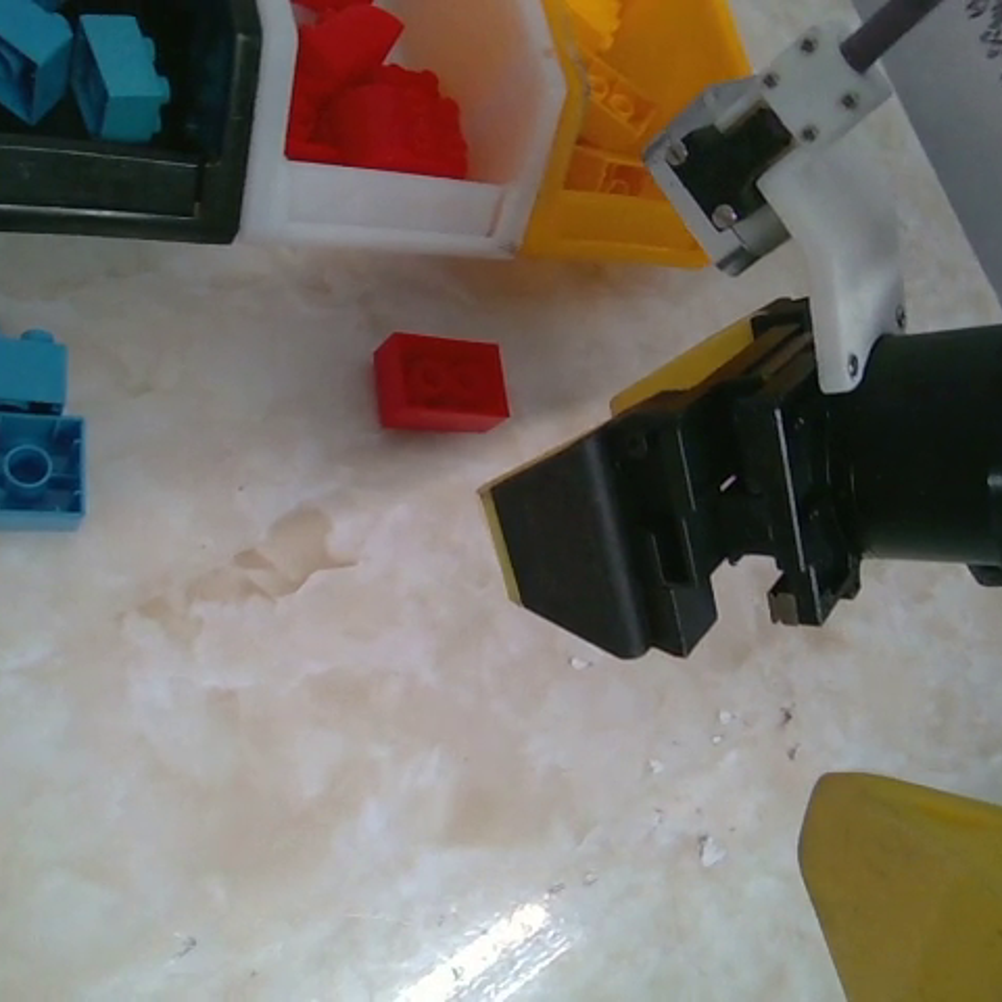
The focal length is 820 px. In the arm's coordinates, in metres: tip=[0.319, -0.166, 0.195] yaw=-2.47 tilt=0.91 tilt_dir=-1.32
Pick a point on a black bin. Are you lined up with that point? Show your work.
Black bin: at (28, 188)
Spot straight below the gripper: (116, 805)
Gap right in the image ≈ -0.053 m
Gap up in the image ≈ 0.175 m
Image right, in the arm's axes = (cos(yaw), sin(yaw)) = (cos(-2.47), sin(-2.47)) = (-0.783, -0.622)
Image up, in the arm's axes = (-sin(yaw), cos(yaw)) = (0.622, -0.783)
Move = gap right × image right + gap up × image up = -0.053 × (-0.783, -0.622) + 0.175 × (0.622, -0.783) = (0.150, -0.104) m
New position = tip + move = (0.319, -0.166) + (0.150, -0.104) = (0.469, -0.270) m
Distance to move = √(0.150² + (-0.104)²) = 0.183 m
Lined up (within 0.02 m)? 0.183 ≥ 0.02, so no
